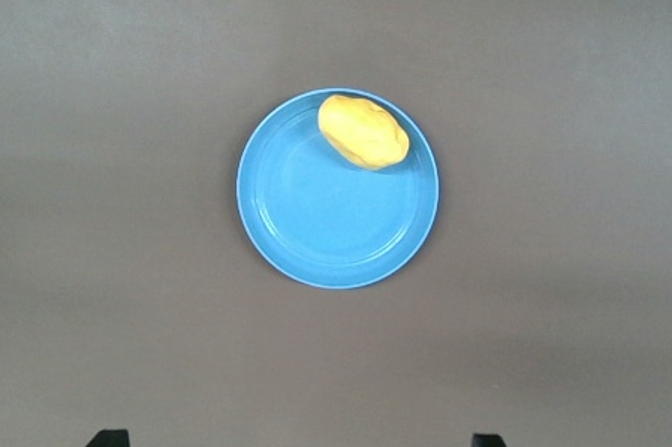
Does this frame include the potato?
Answer:
yes
Locate the plate and estimate the distance from the camera (cm).
Answer:
(334, 219), 59.7 centimetres
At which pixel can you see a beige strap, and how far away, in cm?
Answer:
no beige strap visible
